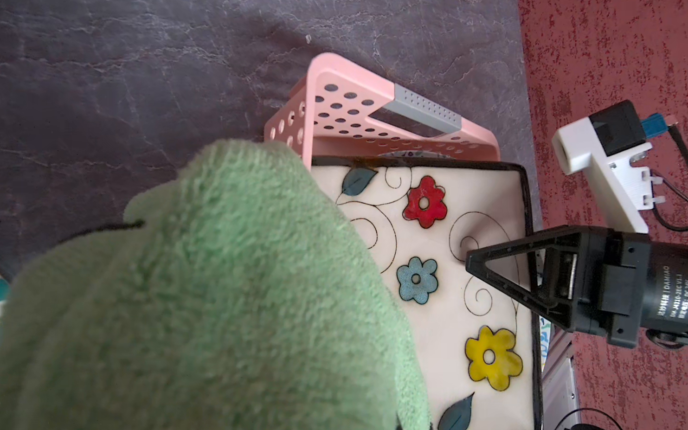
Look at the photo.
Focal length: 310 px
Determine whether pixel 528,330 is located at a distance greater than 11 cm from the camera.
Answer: Yes
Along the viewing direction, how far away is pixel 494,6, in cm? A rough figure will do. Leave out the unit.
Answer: 49
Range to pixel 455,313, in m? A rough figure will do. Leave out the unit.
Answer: 0.25
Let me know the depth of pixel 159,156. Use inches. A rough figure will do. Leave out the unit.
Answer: 8
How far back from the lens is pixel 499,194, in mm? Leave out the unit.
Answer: 269
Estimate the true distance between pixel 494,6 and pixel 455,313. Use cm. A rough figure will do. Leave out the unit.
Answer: 47
